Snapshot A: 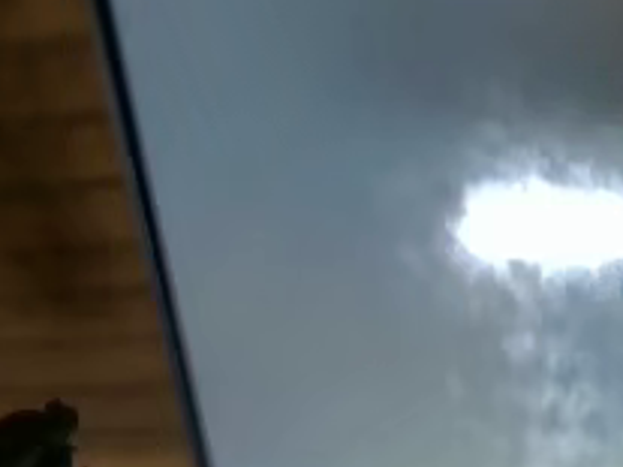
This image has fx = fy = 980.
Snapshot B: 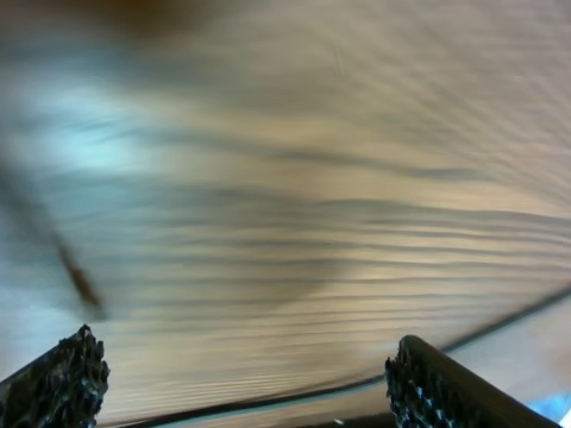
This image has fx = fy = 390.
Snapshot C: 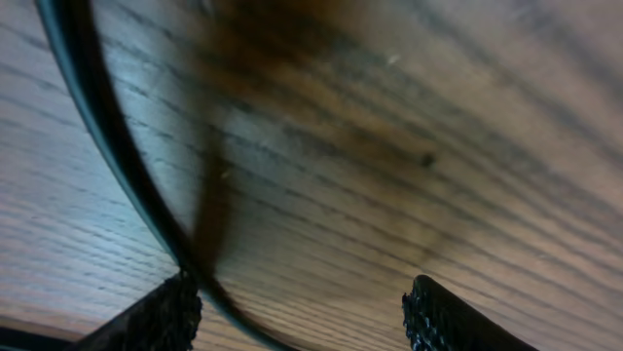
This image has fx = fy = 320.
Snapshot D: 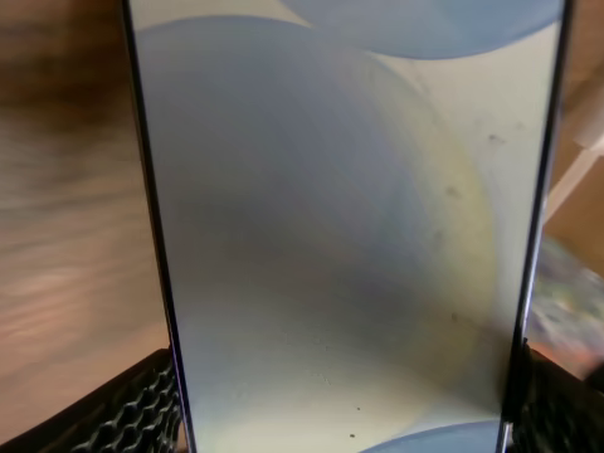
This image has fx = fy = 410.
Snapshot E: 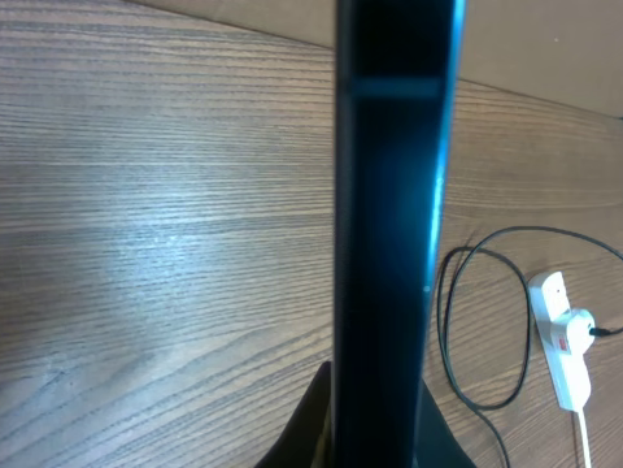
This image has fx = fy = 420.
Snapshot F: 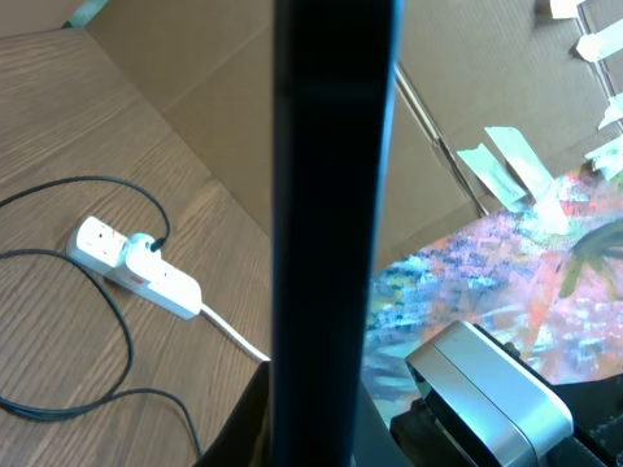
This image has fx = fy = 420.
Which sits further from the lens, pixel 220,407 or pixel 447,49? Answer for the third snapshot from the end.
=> pixel 220,407
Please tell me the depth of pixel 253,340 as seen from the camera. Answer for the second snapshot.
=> 141 mm
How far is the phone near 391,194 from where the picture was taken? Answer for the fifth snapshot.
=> 47 mm
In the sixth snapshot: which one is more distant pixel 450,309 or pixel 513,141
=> pixel 450,309
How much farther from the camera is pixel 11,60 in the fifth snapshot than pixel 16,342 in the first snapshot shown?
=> 163 mm
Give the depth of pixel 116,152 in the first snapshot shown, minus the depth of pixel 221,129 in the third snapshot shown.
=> 30 mm
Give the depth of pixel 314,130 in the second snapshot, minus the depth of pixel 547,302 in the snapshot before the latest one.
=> -466 mm
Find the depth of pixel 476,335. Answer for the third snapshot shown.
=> 60 mm
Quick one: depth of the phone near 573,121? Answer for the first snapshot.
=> 77 mm
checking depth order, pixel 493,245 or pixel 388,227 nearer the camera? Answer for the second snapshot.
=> pixel 388,227
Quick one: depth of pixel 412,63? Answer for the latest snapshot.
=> 815 mm
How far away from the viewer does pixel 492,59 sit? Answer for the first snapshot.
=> 75 mm
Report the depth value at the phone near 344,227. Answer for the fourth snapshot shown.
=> 78 mm
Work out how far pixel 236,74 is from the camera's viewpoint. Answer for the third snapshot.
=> 63 mm
